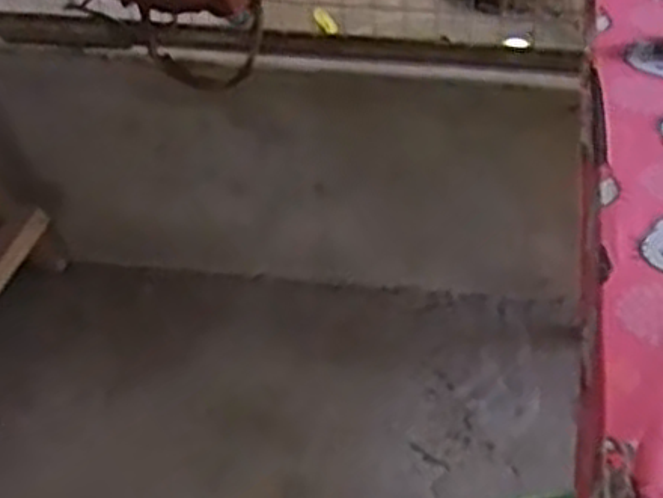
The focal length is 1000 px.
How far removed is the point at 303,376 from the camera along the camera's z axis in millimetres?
1829

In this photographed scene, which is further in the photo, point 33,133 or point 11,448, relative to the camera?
point 33,133

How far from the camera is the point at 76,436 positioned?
176.4cm

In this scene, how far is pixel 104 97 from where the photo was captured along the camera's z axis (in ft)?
6.028

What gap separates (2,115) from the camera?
1.896 meters

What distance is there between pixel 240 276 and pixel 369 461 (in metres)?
0.526

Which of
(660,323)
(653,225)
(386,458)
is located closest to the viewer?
(660,323)

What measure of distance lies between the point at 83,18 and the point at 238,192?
406mm

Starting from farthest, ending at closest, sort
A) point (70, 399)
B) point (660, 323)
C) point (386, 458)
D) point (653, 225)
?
1. point (70, 399)
2. point (386, 458)
3. point (653, 225)
4. point (660, 323)

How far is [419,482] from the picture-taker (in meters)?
1.619

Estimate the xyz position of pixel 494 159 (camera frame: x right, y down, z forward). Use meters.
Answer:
(0.300, -0.165, 1.822)

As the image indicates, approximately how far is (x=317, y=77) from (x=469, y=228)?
0.413m

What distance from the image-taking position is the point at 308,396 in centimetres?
179.3

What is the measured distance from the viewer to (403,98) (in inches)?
70.08

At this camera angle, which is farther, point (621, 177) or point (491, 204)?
point (491, 204)

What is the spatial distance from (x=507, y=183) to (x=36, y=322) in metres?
0.921

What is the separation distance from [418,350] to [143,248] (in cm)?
59.1

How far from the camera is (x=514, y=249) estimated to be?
190.6 centimetres

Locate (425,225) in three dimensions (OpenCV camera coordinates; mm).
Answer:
(182, -45, 1922)

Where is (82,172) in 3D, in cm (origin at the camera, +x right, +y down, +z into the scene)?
(-46.2, -14.1, 194.9)

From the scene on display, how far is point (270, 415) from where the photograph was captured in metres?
1.772

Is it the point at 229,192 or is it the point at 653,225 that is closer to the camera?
the point at 653,225

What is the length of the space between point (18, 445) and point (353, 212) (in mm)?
712
